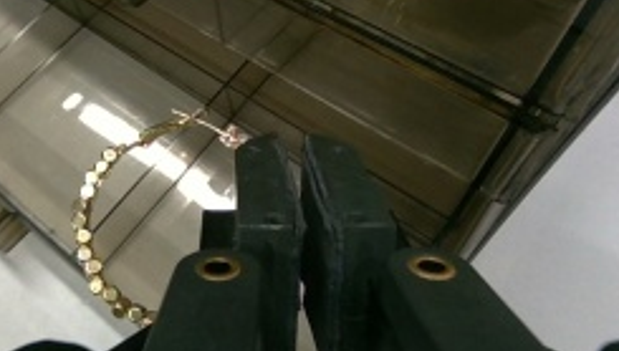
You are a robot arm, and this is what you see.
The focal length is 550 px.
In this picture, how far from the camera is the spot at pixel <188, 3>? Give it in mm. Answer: 138
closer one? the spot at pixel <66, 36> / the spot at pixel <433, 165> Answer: spot at pixel <433, 165>
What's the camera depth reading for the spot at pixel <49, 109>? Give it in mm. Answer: 180
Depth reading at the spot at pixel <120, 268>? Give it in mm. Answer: 156
